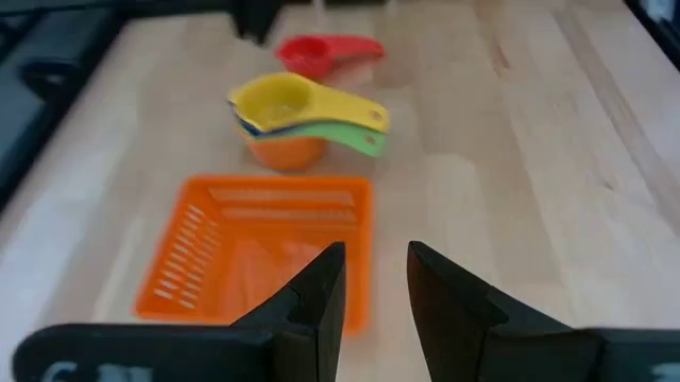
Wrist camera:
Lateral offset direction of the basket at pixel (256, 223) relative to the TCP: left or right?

left

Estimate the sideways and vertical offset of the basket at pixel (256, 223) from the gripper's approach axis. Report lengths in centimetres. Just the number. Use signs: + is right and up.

[-8.9, -7.5]

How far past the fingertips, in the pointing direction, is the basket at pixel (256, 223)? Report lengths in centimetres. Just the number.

18.5

